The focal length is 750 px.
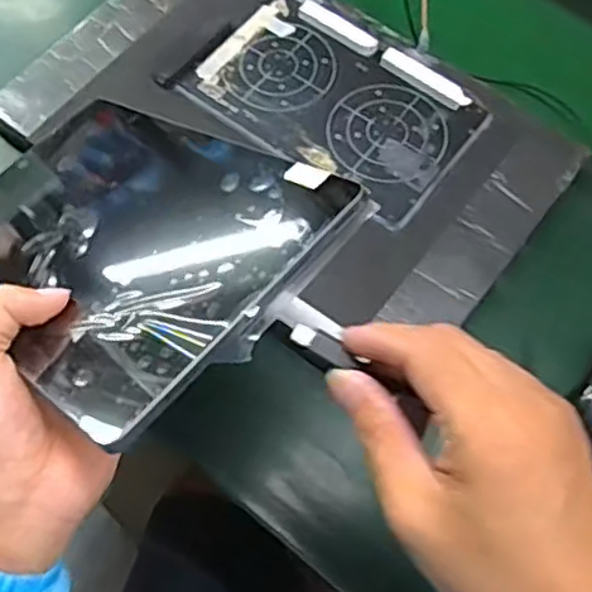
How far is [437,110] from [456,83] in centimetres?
3.0

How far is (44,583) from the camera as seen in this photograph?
14.33 inches

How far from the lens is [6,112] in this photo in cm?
57.7

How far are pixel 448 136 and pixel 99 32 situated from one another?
0.962 ft

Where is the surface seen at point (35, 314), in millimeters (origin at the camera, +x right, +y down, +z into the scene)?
(-125, 9, 362)

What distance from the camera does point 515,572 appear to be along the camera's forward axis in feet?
0.858

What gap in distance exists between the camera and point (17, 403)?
13.59 inches

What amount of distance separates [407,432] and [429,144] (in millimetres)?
320

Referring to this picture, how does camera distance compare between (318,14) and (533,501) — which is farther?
(318,14)

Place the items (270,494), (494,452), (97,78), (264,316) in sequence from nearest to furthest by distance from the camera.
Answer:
(494,452)
(264,316)
(270,494)
(97,78)

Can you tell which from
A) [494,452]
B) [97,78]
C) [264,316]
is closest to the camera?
[494,452]

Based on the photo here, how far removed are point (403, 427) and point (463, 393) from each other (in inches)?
1.38

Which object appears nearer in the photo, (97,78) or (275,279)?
(275,279)

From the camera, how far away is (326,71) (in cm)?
59.4

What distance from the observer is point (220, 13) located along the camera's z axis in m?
0.615

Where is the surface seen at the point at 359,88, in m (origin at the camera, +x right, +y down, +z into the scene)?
(0.049, -0.161, 0.585)

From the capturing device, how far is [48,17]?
64.3cm

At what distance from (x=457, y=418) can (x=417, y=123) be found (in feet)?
1.150

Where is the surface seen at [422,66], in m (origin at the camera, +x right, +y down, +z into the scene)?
(0.099, -0.180, 0.587)

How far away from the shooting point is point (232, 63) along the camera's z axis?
595mm

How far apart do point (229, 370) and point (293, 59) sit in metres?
0.255

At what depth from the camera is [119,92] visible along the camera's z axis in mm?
577
